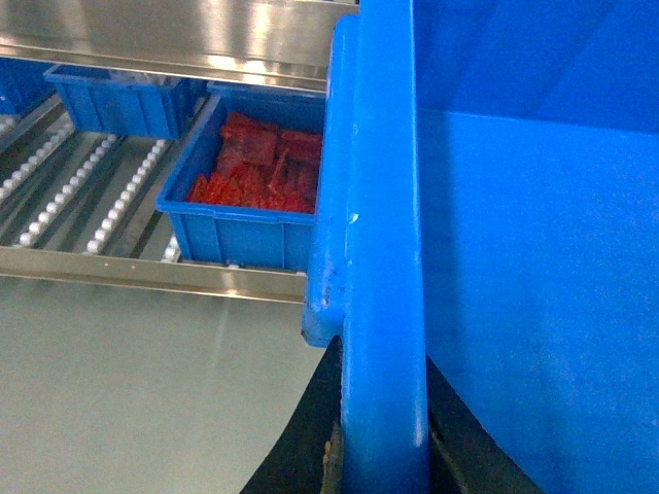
From the viewpoint of this photo, pixel (x=328, y=170) is 0.09 m away.
From the viewpoint of this photo, pixel (x=635, y=417) is 0.23 m away.
From the viewpoint of this photo, pixel (x=172, y=254) is 0.88 m away.
From the viewpoint of this photo, pixel (x=375, y=266) is 0.08 m away.
From the viewpoint of this photo, pixel (x=104, y=134) is 1.10 m away.
From the viewpoint of this photo, pixel (x=528, y=361) is 0.24 m away.
